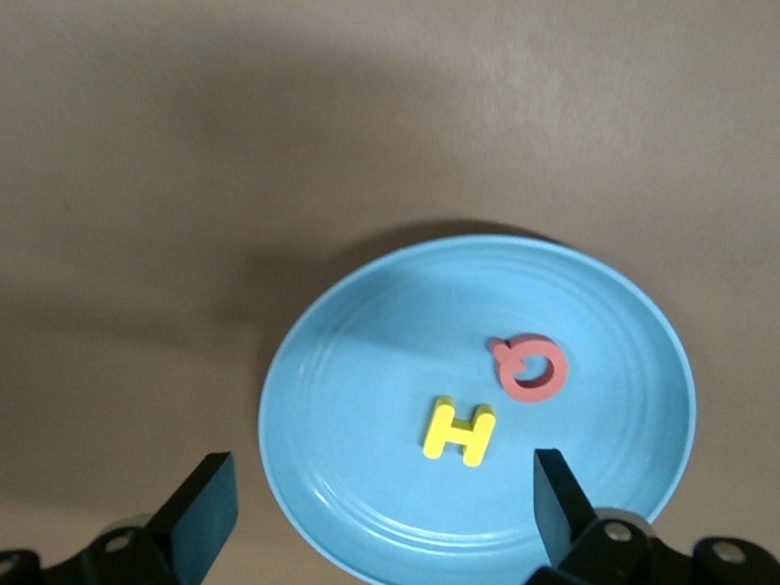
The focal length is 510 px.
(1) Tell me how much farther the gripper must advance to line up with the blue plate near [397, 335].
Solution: 0.072 meters
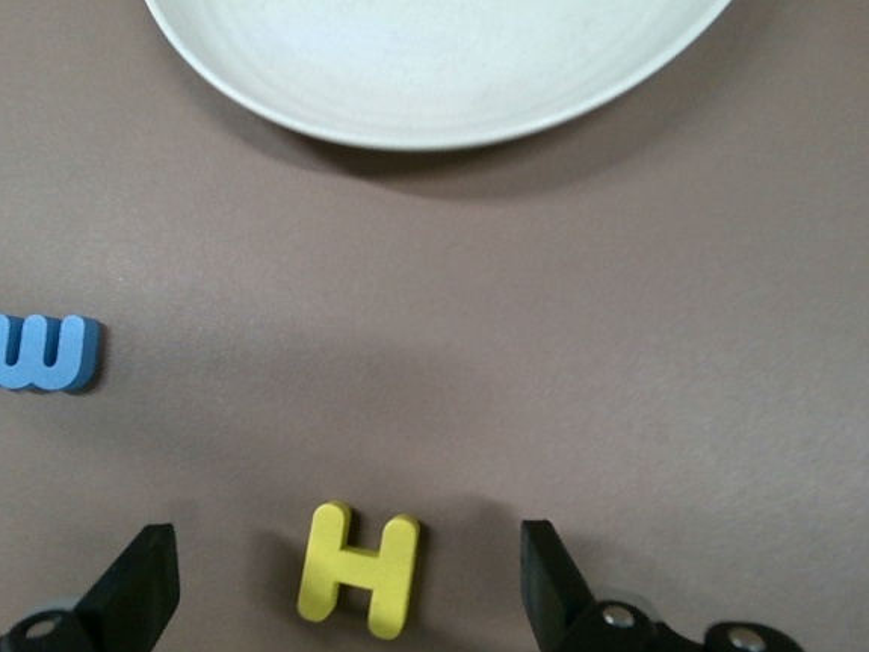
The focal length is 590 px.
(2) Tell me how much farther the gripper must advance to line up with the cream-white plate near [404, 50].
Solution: 0.043 meters
